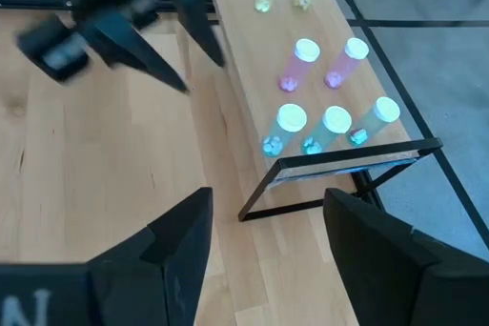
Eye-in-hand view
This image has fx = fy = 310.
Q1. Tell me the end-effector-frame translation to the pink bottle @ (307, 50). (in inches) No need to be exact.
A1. 2 inches to the right, 2 inches up and 10 inches forward

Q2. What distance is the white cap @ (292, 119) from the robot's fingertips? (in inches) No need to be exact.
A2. 7 inches

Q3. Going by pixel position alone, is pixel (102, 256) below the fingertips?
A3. yes

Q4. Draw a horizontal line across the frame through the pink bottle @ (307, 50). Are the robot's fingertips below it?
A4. yes

